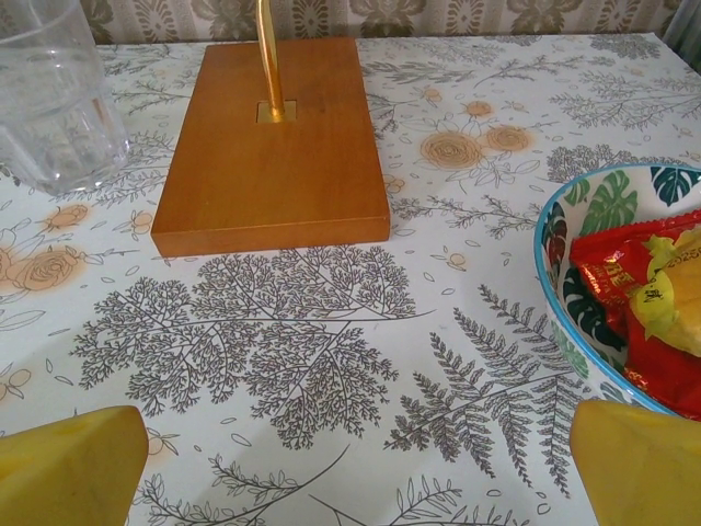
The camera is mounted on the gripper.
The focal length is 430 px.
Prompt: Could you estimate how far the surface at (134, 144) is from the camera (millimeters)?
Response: 289 millimeters, roughly.

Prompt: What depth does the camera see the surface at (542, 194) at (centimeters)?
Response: It's 25.1 centimeters away.

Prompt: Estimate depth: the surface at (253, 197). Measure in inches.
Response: Maybe 9.0 inches.

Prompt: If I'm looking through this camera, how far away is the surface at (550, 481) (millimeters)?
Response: It's roughly 153 millimeters from the lens.

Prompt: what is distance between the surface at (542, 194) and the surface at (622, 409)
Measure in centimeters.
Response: Best guess: 19.1 centimeters.

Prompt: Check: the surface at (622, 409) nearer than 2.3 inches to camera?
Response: no

